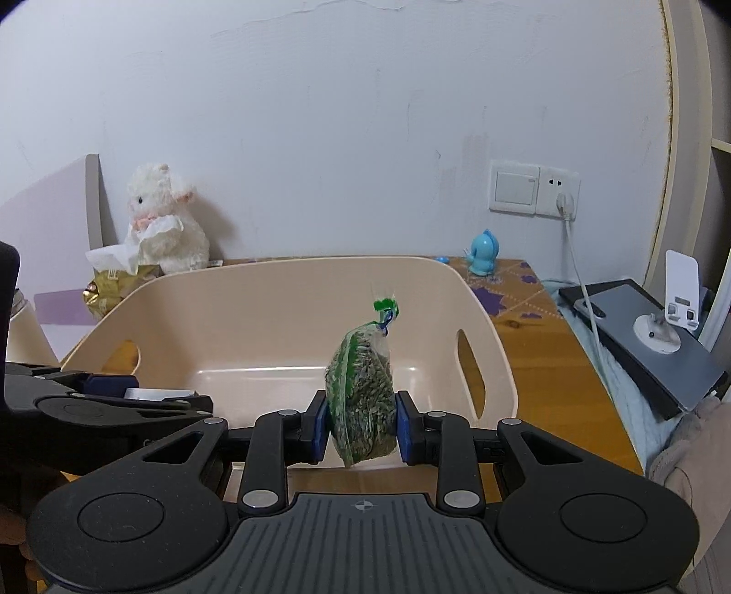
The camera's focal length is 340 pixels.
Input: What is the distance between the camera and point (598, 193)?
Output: About 0.489 m.
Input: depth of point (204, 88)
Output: About 0.445 m.
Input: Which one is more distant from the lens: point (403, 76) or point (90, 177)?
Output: Point (90, 177).
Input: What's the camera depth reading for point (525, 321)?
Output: About 0.408 m.
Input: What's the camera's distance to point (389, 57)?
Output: About 0.414 m.
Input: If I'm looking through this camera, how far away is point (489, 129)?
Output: About 0.462 m.
